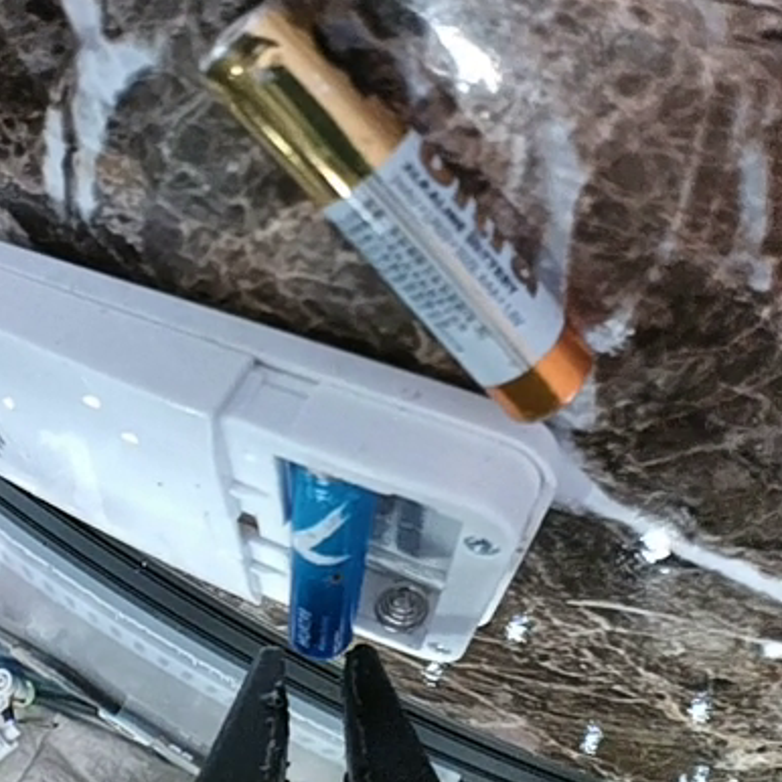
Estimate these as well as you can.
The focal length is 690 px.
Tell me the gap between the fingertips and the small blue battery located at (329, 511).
Approximately 3.5 cm.

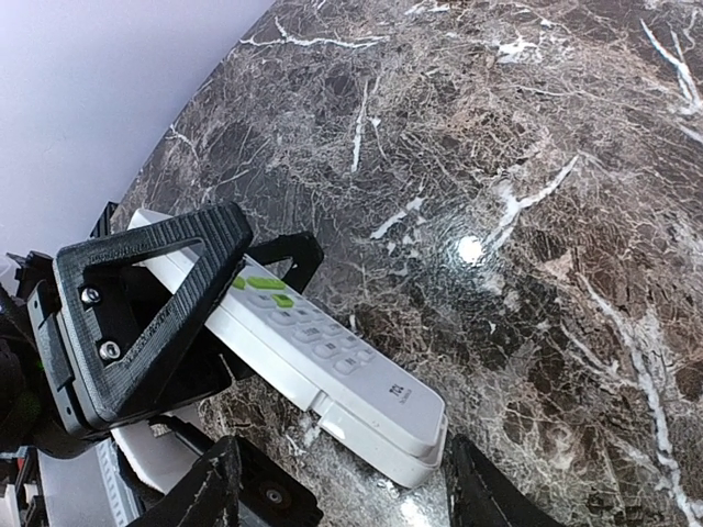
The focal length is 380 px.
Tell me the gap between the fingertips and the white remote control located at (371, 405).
Approximately 1.6 cm.

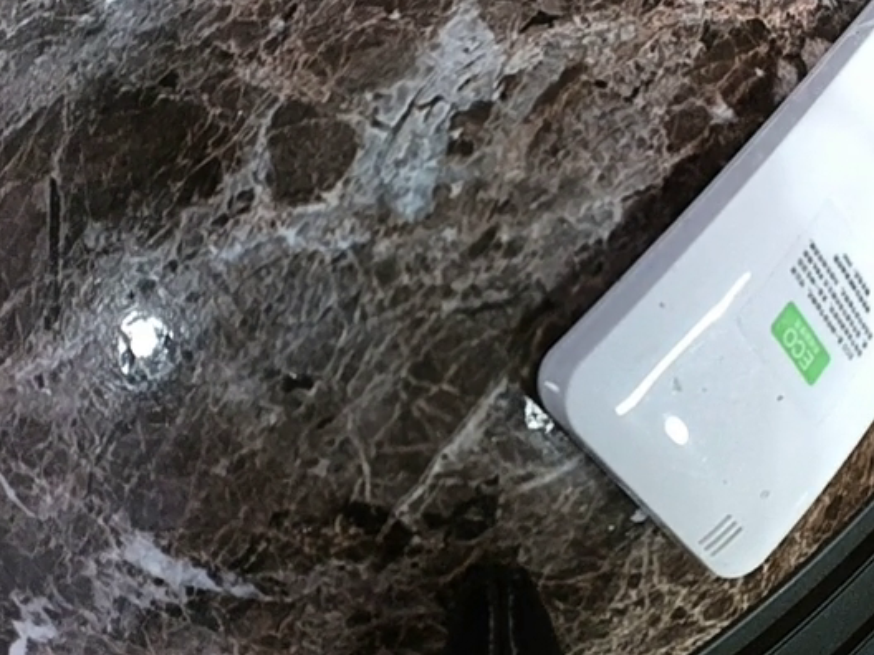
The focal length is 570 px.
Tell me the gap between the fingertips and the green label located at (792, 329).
Approximately 6.7 cm.

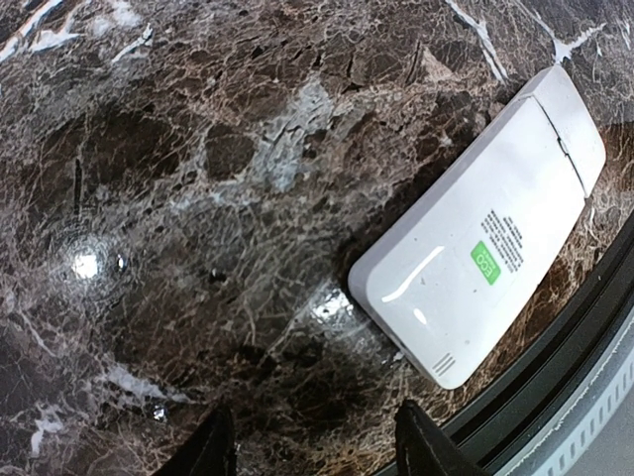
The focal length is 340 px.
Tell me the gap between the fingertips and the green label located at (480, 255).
Approximately 7.1 cm.

